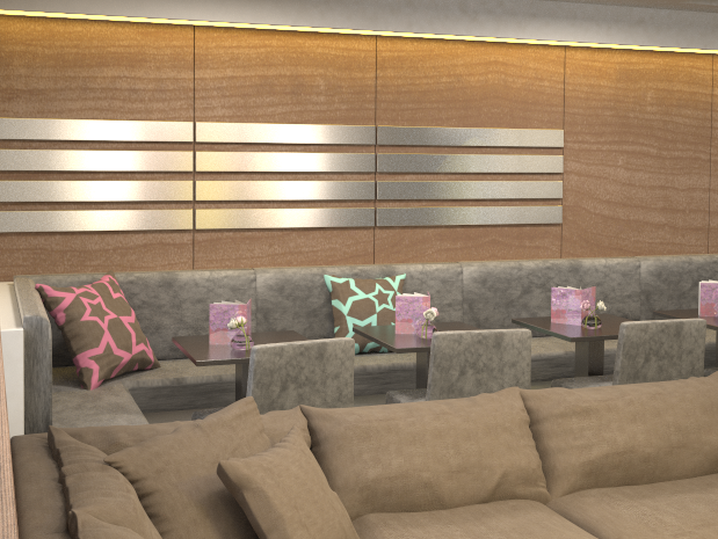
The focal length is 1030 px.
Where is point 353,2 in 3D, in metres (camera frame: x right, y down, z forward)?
(-0.03, -1.25, 4.75)

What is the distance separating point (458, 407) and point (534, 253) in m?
2.51

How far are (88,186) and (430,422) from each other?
2.32 m

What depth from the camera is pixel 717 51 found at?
5657 mm

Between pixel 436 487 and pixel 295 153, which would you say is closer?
pixel 436 487

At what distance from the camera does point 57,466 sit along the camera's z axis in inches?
101

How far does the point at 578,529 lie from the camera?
2.83 metres

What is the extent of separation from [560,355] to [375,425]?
219 cm

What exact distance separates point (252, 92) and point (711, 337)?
2665mm

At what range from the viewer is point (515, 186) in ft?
17.5

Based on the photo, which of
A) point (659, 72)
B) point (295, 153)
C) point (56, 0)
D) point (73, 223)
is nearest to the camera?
point (56, 0)

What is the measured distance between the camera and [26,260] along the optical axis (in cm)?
457

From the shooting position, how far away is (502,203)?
5.34m

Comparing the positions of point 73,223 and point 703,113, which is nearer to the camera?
point 73,223

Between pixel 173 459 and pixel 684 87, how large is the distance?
414 centimetres

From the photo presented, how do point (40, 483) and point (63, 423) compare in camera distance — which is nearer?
point (40, 483)

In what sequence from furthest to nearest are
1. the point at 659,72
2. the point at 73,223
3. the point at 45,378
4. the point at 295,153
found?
1. the point at 659,72
2. the point at 295,153
3. the point at 73,223
4. the point at 45,378

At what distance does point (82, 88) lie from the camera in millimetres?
4564

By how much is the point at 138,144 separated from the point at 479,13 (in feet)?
5.81

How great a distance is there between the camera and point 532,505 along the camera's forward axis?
2.98 meters

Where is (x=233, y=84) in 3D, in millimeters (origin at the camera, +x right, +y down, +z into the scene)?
(-590, -874, 4791)

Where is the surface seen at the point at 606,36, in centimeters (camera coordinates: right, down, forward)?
(128, -121, 523)

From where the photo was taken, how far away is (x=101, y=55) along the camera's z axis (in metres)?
4.57
